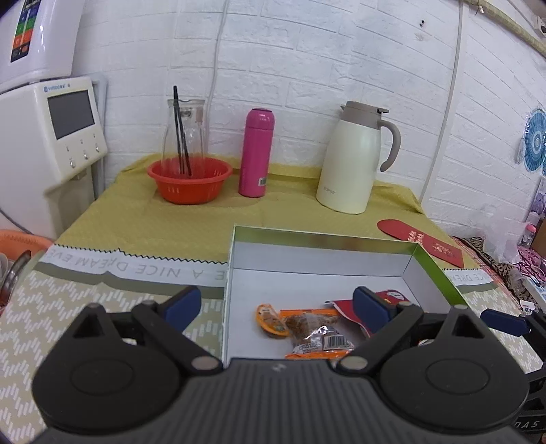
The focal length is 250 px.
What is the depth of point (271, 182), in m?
0.634
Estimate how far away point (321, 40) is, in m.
0.482
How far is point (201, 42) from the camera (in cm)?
45.3
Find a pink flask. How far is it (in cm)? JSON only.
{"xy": [260, 121], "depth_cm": 49.2}
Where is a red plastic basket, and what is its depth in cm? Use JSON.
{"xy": [186, 191], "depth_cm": 45.4}
